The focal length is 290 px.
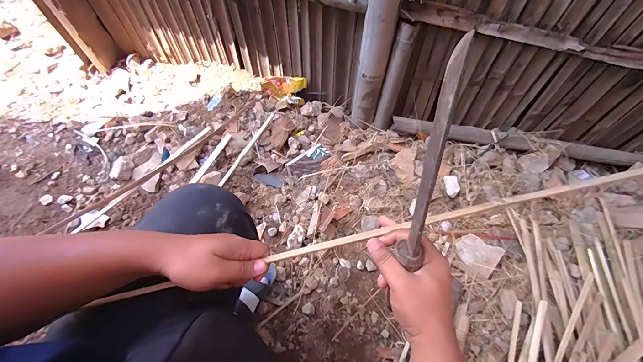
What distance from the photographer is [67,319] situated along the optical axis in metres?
0.357

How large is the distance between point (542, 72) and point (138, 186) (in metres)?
1.141

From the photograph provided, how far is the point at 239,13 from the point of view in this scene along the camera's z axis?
82.5 centimetres

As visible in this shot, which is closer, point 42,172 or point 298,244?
point 298,244

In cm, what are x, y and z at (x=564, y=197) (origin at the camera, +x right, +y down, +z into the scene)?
(73.3, 4.9, 87.1)

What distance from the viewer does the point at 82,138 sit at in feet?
3.147

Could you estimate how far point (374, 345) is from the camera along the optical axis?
72.2cm

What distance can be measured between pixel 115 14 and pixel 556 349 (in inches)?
61.56

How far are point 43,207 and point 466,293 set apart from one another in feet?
4.028

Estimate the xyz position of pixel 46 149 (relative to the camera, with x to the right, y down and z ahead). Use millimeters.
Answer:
(-905, -103, 949)

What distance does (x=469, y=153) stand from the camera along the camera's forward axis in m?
0.885

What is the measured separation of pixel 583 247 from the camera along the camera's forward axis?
2.425ft

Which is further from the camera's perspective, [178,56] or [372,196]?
[178,56]

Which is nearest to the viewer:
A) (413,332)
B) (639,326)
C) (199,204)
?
(413,332)

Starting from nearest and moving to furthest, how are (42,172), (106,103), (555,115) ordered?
(555,115) → (42,172) → (106,103)

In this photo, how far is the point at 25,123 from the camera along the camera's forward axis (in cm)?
99.8

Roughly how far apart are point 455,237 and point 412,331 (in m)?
0.584

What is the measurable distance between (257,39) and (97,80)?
0.670 m

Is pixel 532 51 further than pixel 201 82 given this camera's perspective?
No

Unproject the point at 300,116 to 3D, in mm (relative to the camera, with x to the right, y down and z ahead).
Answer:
(-68, -211, 948)

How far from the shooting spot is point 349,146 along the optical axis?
2.954 feet

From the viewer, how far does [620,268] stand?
0.727 m

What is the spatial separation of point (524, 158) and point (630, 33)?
14.05 inches
